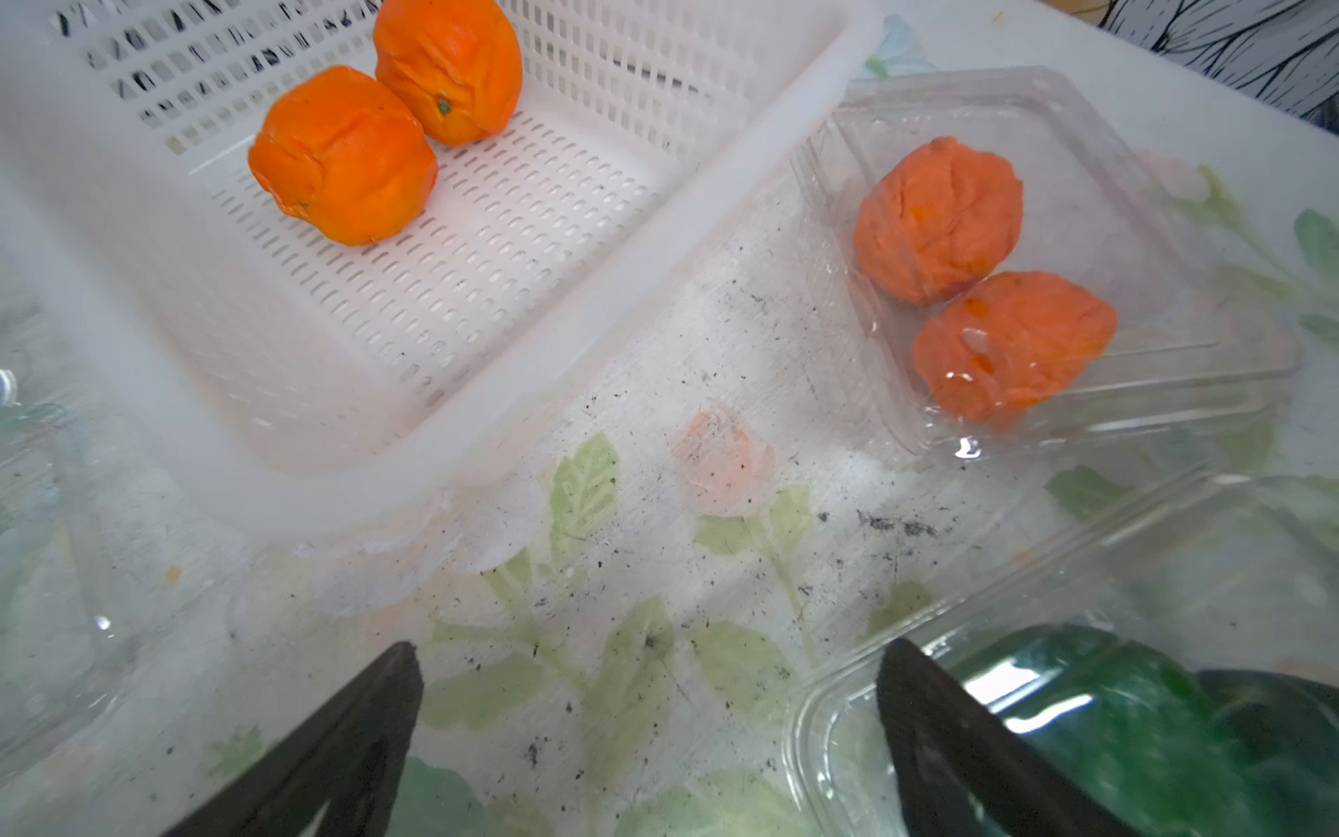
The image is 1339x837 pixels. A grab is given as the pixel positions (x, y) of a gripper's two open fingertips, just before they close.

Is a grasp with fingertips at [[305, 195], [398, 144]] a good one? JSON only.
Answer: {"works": false, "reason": "too_narrow"}

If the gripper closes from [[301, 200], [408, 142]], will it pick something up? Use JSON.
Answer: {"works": false, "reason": "too_narrow"}

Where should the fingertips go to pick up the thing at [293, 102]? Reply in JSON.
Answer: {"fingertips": [[266, 213], [432, 128]]}

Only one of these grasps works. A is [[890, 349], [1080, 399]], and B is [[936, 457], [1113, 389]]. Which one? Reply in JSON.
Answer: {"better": "A", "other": "slips"}

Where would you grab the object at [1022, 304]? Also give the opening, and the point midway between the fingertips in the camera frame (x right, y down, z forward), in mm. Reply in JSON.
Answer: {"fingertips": [[886, 333], [1012, 258]], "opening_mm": 79, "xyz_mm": [134, -47, 212]}

